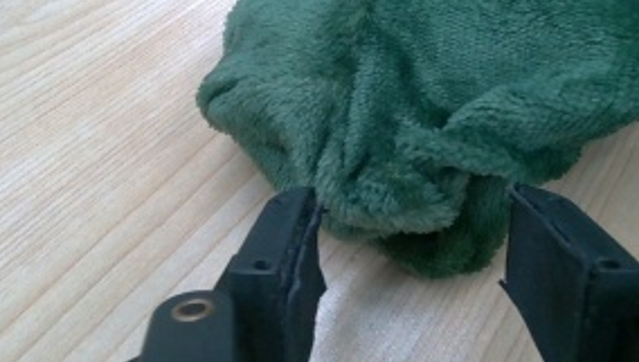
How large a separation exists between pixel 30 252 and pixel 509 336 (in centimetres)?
14.9

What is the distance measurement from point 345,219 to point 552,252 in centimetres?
3.7

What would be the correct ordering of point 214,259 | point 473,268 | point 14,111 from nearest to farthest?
1. point 473,268
2. point 214,259
3. point 14,111

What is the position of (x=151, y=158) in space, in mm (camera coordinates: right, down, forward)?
(-57, -8, 173)

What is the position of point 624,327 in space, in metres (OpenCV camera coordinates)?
(0.046, 0.022, 0.068)

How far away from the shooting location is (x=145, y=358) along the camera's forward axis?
62mm

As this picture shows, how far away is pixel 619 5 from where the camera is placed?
102 millimetres

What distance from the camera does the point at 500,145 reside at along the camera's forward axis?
103 mm

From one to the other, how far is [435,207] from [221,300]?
0.053 metres

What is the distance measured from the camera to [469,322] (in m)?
0.135

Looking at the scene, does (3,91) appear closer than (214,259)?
No

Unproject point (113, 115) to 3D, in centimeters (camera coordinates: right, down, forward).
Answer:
(-7.3, -2.3, 18.4)

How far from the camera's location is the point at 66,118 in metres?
0.186

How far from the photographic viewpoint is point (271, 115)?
0.382ft

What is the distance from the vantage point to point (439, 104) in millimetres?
112

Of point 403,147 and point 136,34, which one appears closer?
point 403,147

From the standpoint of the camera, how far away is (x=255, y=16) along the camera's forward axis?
13.1 centimetres

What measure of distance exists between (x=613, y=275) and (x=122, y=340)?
131mm

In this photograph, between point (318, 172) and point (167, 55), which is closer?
point (318, 172)

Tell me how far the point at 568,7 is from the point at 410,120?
1.67 inches

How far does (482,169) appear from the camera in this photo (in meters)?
0.102

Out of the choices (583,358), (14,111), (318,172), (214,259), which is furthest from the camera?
(14,111)

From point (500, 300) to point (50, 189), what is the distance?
150 mm
